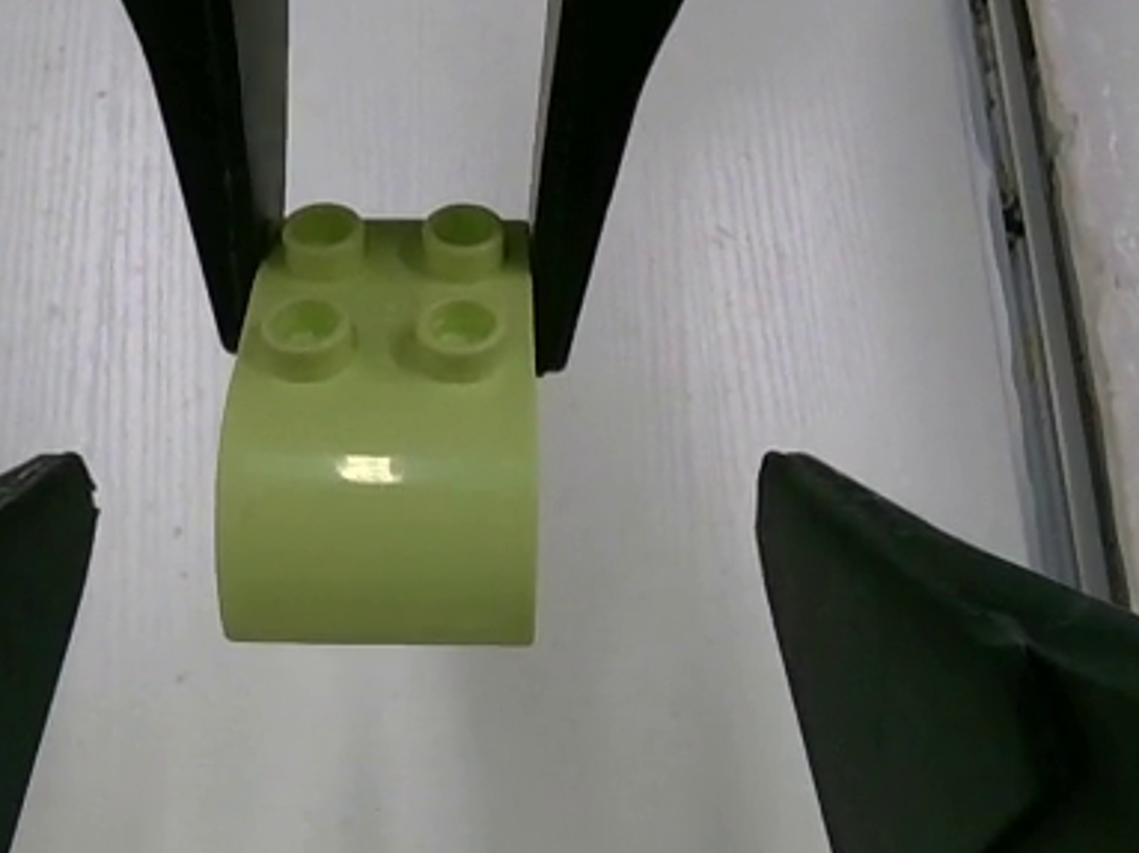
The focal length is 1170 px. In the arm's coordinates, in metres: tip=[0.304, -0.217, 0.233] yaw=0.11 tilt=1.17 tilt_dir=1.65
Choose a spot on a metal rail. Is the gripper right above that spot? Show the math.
Metal rail: pixel (988, 69)
Going straight down, the gripper lands at: (414, 478)
Error right in the image ≈ 0.226 m
Error up in the image ≈ 0.199 m
Image right, in the arm's axes = (cos(yaw), sin(yaw)) = (cos(0.11), sin(0.11)) = (0.994, 0.110)
Image up, in the arm's axes = (-sin(yaw), cos(yaw)) = (-0.110, 0.994)
Move = error right × image right + error up × image up = 0.226 × (0.994, 0.110) + 0.199 × (-0.110, 0.994) = (0.203, 0.223) m
Goal = tip + move = (0.304, -0.217) + (0.203, 0.223) = (0.507, 0.006) m
Distance to move = √(0.203² + 0.223²) = 0.302 m
Lined up (within 0.02 m)? 0.302 ≥ 0.02, so no
